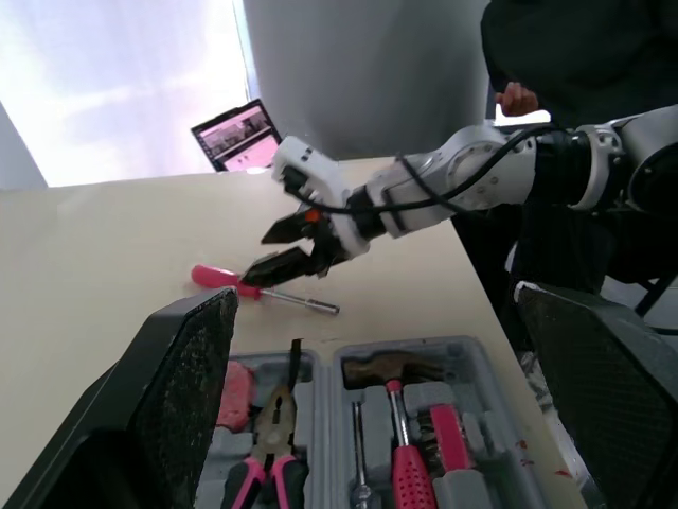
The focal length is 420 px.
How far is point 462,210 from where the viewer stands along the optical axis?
0.316m

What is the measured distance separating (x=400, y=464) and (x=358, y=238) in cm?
17.3

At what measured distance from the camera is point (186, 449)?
2.74 inches

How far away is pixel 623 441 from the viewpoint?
0.219 feet

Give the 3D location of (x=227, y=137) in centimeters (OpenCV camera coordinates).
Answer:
(-28.8, -29.9, 103.2)

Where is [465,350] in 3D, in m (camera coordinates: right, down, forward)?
(0.096, 0.073, 0.321)

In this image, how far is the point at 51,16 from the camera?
2.782 ft

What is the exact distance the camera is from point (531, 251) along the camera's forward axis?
0.849m

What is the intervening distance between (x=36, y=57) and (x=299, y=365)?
0.910 metres

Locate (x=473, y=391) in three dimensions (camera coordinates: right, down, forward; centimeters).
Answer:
(9.4, 9.7, 29.8)

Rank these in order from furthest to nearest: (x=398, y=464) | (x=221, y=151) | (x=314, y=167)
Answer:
(x=221, y=151) → (x=314, y=167) → (x=398, y=464)

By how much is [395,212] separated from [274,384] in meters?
0.162

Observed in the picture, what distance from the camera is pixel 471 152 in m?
0.296

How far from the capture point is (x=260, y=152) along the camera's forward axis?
43.52 inches

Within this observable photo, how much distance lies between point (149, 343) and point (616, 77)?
1032mm

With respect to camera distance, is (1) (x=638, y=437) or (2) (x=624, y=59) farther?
(2) (x=624, y=59)

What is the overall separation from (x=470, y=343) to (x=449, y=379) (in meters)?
0.033

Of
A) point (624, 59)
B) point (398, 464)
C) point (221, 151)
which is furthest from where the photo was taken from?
point (221, 151)

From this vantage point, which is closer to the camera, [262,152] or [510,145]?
[510,145]

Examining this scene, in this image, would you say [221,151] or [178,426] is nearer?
[178,426]

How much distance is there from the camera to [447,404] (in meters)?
0.282

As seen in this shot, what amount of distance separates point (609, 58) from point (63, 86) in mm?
1140

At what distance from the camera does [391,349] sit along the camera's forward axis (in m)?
0.324
